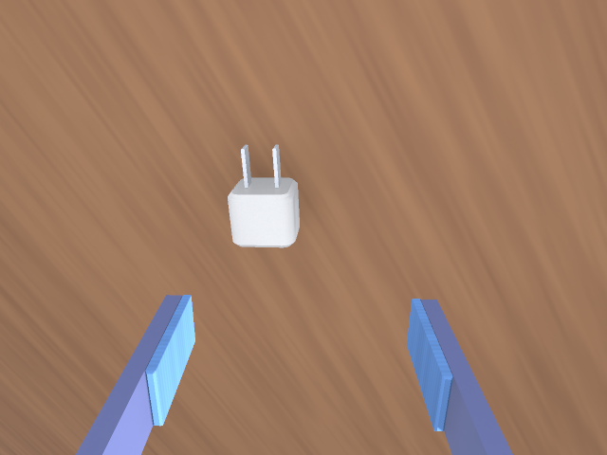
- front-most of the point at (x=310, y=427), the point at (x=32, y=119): The point at (x=32, y=119).
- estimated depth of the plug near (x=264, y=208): 18.1 centimeters.
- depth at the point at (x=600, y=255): 19.8 centimeters.
